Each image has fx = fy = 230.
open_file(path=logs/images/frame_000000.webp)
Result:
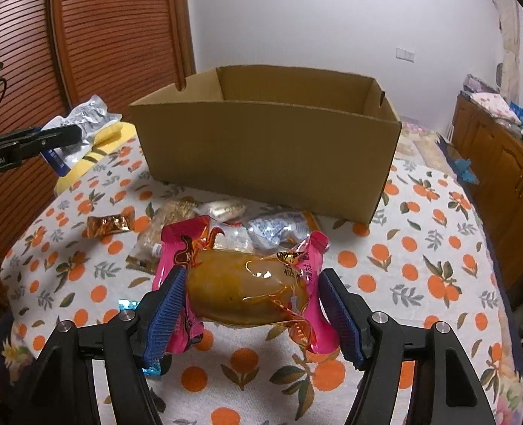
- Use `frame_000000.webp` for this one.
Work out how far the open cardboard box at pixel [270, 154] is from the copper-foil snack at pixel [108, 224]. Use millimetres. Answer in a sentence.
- The open cardboard box at pixel [270, 154] and the copper-foil snack at pixel [108, 224] sit about 204 mm from each other.
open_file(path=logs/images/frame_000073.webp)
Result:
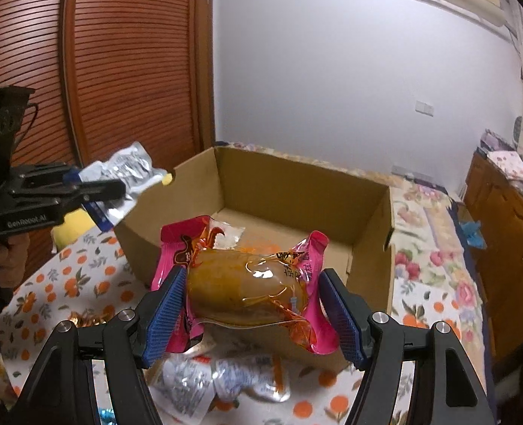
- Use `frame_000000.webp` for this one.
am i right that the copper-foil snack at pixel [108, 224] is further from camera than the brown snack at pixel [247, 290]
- Yes.
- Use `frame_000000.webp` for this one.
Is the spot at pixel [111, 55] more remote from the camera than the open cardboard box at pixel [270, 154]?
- Yes.
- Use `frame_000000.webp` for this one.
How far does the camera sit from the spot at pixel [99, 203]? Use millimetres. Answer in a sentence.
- The spot at pixel [99, 203] appears at a camera distance of 284 mm.
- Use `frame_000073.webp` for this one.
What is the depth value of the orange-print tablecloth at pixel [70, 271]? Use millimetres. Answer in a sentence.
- The orange-print tablecloth at pixel [70, 271] is at a depth of 285 mm.
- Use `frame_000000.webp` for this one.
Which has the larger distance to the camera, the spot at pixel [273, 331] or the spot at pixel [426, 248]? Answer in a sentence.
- Between the spot at pixel [426, 248] and the spot at pixel [273, 331], the one that lies farther from the camera is the spot at pixel [426, 248].
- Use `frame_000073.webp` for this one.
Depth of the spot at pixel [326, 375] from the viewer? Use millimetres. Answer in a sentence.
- From where the picture was taken, the spot at pixel [326, 375] is about 202 mm away.
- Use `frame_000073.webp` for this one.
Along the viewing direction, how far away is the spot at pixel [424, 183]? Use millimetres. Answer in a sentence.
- The range from the camera to the spot at pixel [424, 183] is 1652 mm.
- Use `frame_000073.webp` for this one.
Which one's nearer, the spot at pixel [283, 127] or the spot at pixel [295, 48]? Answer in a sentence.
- Between the spot at pixel [283, 127] and the spot at pixel [295, 48], the lens is nearest to the spot at pixel [295, 48].
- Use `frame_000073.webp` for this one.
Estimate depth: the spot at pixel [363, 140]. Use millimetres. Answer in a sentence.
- The spot at pixel [363, 140] appears at a camera distance of 1780 mm.
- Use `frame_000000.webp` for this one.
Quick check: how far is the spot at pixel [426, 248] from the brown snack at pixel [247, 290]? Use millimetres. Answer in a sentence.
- The spot at pixel [426, 248] and the brown snack at pixel [247, 290] are 224 mm apart.
